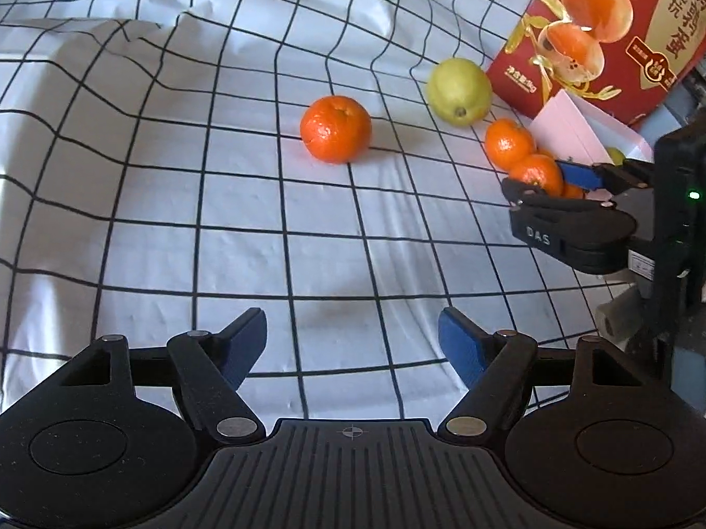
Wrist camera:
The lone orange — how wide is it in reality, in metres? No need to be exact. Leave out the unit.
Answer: 0.05
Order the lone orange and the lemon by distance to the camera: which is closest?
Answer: lone orange
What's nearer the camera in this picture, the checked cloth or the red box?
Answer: checked cloth
